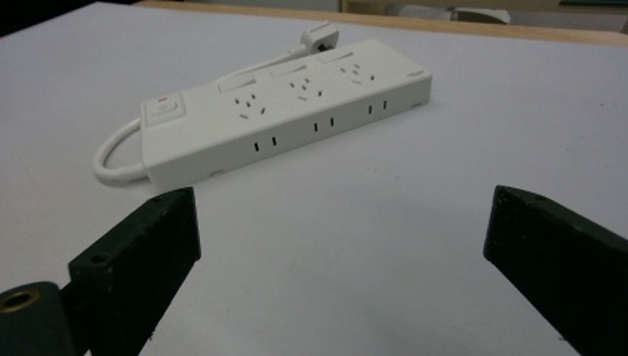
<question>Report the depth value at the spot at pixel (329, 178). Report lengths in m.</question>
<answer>0.21 meters.</answer>
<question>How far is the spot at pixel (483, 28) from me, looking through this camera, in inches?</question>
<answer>15 inches.</answer>
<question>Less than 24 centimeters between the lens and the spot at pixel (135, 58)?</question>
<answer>No.</answer>
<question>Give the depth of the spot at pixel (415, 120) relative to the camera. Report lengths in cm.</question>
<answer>24 centimeters.</answer>
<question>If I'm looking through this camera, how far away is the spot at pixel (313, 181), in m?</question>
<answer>0.21 meters.</answer>
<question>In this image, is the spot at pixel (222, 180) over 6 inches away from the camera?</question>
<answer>Yes.</answer>
